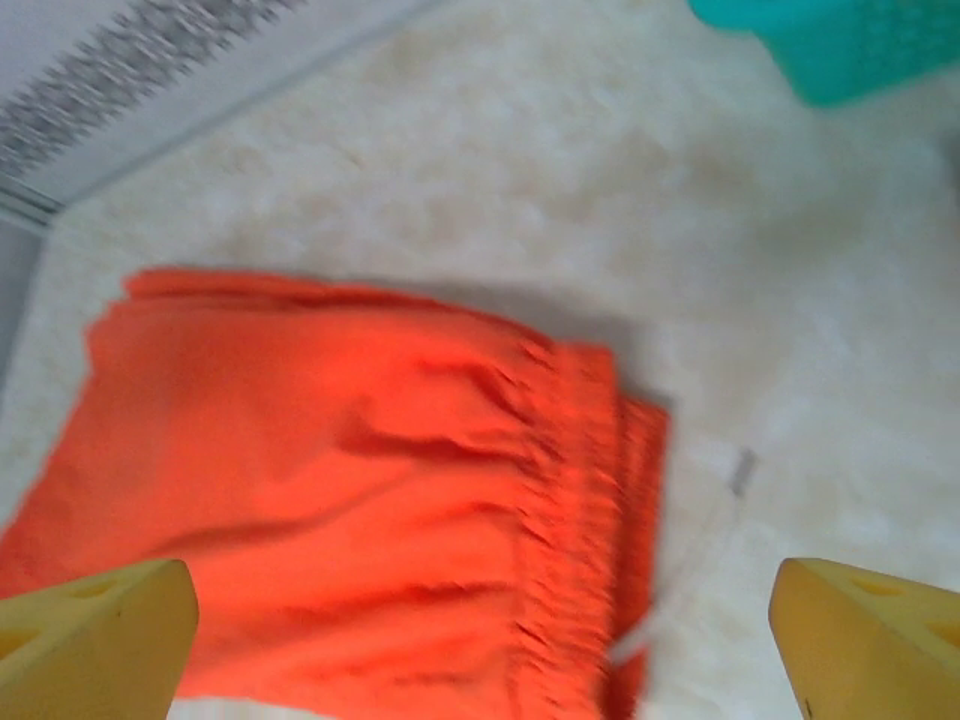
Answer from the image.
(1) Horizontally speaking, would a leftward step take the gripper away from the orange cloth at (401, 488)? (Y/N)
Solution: N.
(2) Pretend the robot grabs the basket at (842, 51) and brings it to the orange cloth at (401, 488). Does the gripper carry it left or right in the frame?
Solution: left
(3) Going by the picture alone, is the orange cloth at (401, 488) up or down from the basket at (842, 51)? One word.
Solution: down
